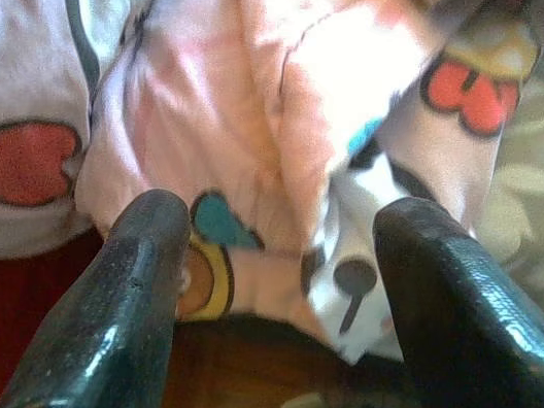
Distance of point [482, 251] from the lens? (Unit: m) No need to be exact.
Approx. 0.07 metres.
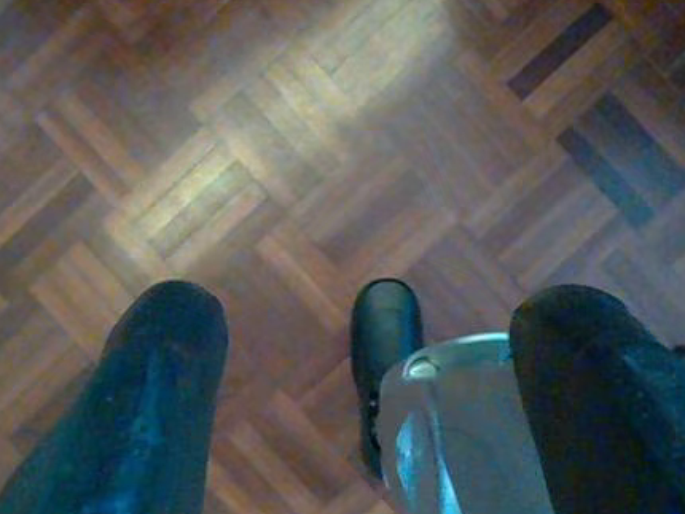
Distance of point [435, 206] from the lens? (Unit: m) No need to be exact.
Approx. 0.65 metres.
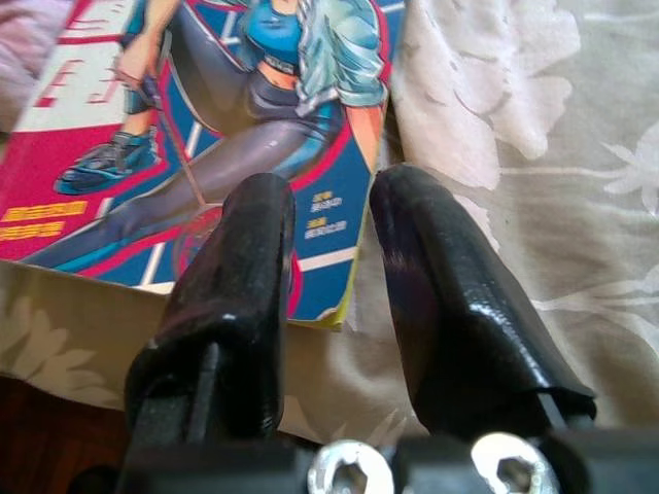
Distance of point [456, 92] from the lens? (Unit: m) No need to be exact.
Approx. 0.17 metres.
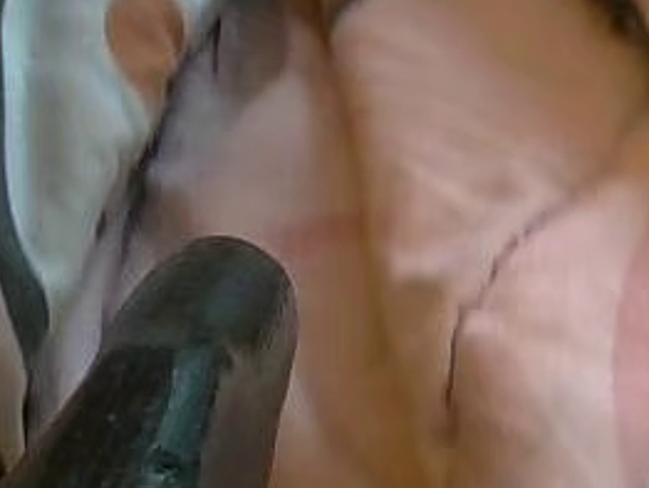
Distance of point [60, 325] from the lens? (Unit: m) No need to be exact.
Approx. 0.25 metres.
